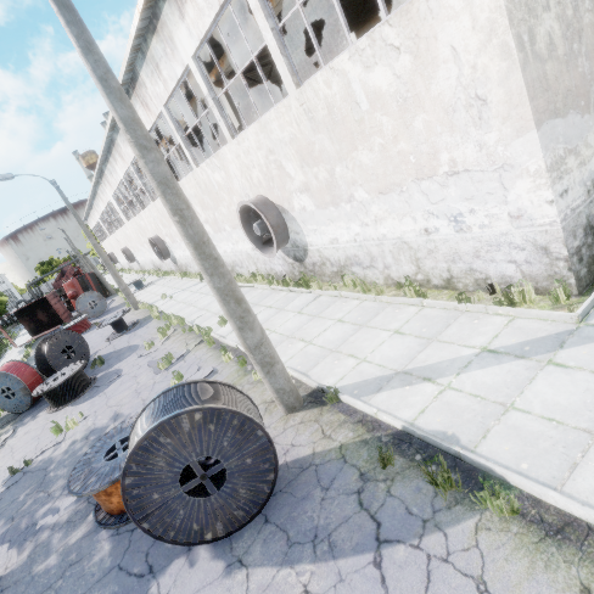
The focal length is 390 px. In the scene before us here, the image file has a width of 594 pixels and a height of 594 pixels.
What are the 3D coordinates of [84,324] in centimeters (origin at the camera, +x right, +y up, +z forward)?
(-1496, -192, 2654)

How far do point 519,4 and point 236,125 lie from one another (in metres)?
13.8

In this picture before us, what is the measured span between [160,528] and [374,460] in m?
3.08

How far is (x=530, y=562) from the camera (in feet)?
12.4

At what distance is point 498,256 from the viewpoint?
7537mm

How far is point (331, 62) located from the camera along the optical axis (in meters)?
8.12

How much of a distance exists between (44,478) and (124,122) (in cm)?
911

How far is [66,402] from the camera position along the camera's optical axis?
553 inches

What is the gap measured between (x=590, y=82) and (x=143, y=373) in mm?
13662

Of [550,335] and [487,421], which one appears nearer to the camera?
[487,421]

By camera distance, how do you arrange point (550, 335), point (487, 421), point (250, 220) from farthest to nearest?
point (250, 220) → point (550, 335) → point (487, 421)

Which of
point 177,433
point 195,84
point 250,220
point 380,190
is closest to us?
point 177,433

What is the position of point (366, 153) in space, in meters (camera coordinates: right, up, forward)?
(1.50, 3.12, 8.57)

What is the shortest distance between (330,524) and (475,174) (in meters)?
6.02

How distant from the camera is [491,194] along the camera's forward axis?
274 inches

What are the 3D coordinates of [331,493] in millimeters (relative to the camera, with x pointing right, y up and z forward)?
(462, -2718, 5430)

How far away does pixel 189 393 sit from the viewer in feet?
17.8

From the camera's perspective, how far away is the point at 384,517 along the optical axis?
15.7ft

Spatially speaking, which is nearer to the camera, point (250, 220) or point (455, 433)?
point (455, 433)

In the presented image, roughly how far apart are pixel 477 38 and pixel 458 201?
8.68 ft

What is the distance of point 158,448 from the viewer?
493 centimetres

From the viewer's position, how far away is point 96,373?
1598 cm

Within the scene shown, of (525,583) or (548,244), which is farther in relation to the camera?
(548,244)
